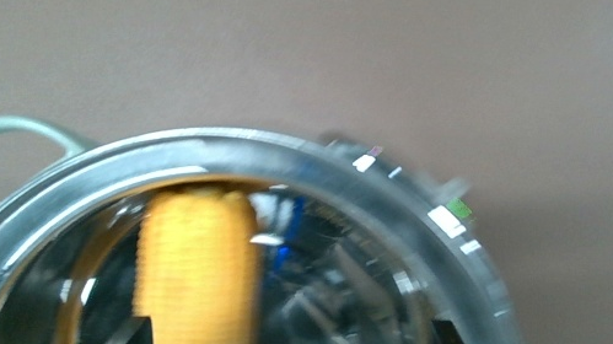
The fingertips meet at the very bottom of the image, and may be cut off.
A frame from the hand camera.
On which side, left or right, of the fingers is the perforated steel steamer pot @ (43, 280)? Reply in plain English. Answer: Left, judging by the image.
Tell me the gap between the fingertips and the corn @ (198, 262). Roughly is fine. Reply in plain English. Answer: 6 cm from the fingertips.
In this picture, how far from the camera is the perforated steel steamer pot @ (43, 280)? Roughly is fine. Reply in plain English. Answer: 20 cm or so.
